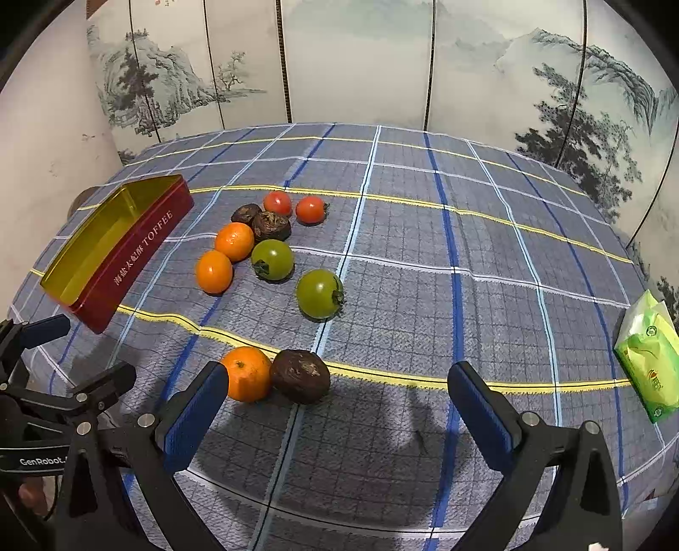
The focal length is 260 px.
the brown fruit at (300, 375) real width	3.6 centimeters
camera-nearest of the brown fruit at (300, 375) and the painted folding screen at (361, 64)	the brown fruit
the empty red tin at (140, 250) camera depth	24.0 centimeters
